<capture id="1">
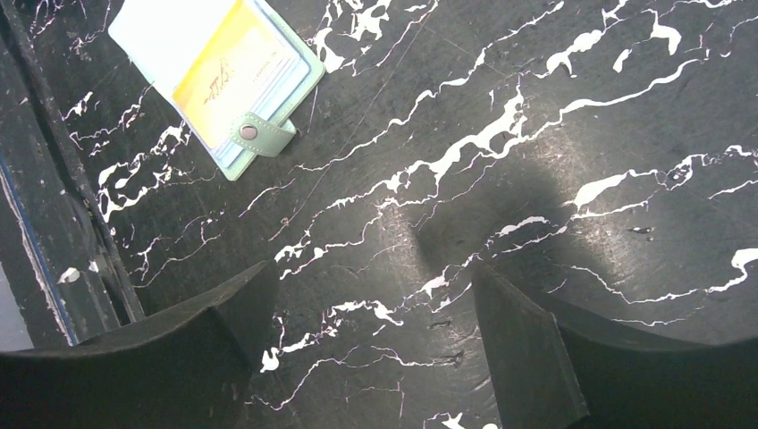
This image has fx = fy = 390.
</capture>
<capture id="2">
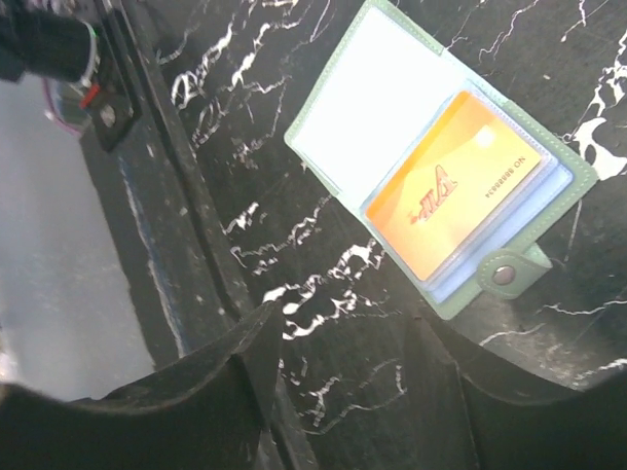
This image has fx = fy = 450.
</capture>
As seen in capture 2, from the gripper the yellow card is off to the right.
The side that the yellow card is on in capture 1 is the left.
